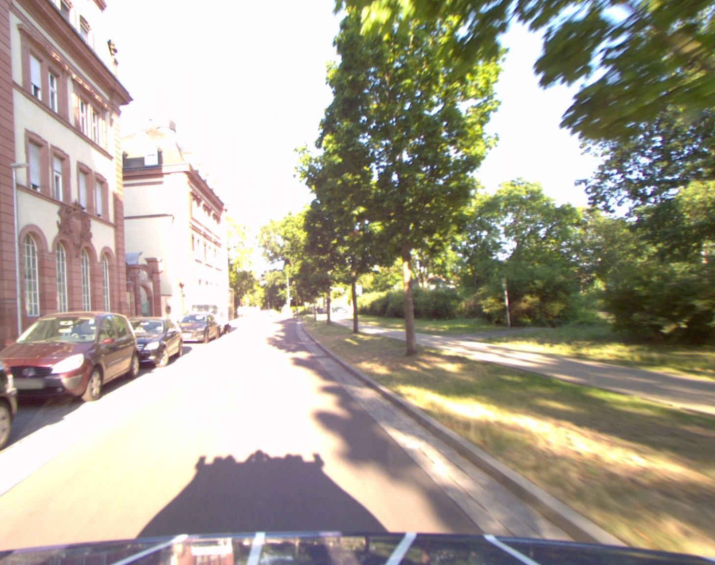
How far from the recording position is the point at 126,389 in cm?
889

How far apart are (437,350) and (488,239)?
67.3m

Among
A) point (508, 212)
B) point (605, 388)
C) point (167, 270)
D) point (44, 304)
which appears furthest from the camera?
point (508, 212)

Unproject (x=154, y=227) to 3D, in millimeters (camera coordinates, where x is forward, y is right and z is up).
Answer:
(39937, -19526, 5371)

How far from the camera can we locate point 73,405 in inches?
259

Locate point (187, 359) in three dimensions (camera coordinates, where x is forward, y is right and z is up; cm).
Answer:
(1484, -607, -271)

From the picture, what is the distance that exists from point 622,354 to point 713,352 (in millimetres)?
1496

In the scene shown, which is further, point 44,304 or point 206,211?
point 206,211

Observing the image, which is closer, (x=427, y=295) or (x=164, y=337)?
(x=164, y=337)

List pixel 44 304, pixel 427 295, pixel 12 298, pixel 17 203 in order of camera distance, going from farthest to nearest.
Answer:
pixel 427 295
pixel 44 304
pixel 17 203
pixel 12 298

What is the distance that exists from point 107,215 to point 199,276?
68.1 ft

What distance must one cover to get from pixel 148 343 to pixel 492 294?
13859mm

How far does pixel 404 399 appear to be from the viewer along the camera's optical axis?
775cm

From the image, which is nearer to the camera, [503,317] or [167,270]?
[503,317]

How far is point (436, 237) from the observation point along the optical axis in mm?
11453

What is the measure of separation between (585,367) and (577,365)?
31cm

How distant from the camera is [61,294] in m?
18.7

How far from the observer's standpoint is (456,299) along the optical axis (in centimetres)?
2816

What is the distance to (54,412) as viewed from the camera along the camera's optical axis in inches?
261

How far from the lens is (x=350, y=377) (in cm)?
1031

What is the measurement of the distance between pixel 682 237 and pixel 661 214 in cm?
233

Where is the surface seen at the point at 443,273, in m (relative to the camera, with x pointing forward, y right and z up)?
(80.40, 13.29, 1.22)

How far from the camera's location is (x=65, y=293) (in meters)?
19.1
